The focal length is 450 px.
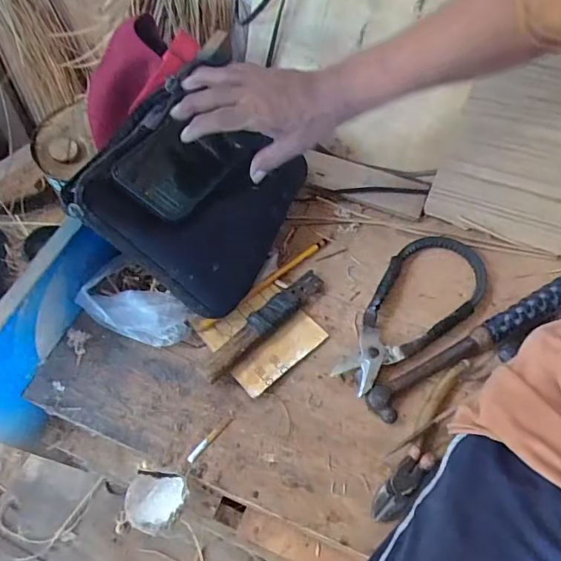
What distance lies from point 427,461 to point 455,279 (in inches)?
8.19

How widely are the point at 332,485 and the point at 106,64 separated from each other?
0.49 meters

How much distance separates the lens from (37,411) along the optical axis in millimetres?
436

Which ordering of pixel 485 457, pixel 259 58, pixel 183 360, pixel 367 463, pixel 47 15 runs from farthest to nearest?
1. pixel 47 15
2. pixel 259 58
3. pixel 183 360
4. pixel 367 463
5. pixel 485 457

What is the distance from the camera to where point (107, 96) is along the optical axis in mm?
508

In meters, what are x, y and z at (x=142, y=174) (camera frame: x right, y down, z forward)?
(-0.128, -0.098, 0.417)

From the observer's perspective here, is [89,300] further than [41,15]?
No

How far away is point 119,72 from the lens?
1.618 feet

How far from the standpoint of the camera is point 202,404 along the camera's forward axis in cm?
42.4

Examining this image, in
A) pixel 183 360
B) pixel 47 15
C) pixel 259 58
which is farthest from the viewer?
pixel 47 15

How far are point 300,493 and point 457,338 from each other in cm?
21.7

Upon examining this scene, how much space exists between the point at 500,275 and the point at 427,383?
0.16 meters

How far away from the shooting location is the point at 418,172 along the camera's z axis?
0.56 metres

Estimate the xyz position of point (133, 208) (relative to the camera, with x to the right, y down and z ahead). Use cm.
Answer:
(-13.2, -6.5, 40.7)

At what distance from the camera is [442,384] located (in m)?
0.43

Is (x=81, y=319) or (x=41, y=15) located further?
(x=41, y=15)

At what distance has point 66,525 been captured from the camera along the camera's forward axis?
62.8cm

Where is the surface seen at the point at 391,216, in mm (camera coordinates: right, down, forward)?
(133, -77, 541)

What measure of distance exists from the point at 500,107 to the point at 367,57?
15.8 centimetres

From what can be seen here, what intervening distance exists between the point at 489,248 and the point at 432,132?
15.0cm

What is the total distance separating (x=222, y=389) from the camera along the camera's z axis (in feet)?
1.42

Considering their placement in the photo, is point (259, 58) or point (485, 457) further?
point (259, 58)

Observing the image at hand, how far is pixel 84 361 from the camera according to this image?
1.464 ft
